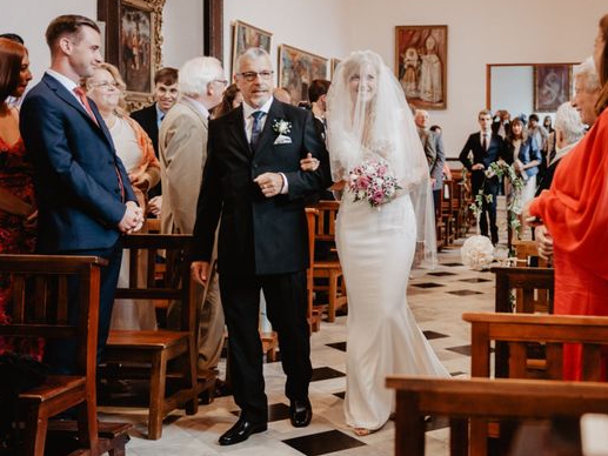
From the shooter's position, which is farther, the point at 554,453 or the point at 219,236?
the point at 219,236

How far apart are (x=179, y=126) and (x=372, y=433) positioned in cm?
205

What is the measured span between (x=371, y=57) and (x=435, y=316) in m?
3.67

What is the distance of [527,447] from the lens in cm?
98

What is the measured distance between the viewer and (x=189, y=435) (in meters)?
4.07

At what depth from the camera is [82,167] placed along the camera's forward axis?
3.71 metres

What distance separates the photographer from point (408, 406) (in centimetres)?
146

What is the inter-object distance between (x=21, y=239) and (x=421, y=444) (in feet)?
9.56

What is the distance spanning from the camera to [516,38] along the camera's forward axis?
606 inches

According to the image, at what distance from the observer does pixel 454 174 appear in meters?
15.4

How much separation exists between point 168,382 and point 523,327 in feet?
9.22

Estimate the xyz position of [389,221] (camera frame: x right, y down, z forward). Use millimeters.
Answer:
(441, -33, 4219)

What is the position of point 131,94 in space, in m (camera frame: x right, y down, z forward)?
(-1.73, -1.34, 8.33)

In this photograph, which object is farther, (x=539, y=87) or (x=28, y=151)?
(x=539, y=87)

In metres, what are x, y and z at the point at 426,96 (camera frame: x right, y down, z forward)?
(2.36, -2.53, 15.80)

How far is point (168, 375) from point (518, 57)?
1258 cm

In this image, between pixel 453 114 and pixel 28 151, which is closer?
pixel 28 151

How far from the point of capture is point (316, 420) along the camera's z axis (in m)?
4.29

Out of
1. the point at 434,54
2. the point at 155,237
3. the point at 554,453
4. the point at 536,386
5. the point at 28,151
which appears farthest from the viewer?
the point at 434,54

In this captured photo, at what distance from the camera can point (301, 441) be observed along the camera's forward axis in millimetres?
3948

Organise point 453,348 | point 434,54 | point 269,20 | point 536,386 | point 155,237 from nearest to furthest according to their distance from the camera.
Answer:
point 536,386 < point 155,237 < point 453,348 < point 269,20 < point 434,54

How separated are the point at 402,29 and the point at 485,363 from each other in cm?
1398

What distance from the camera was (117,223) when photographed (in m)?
3.74
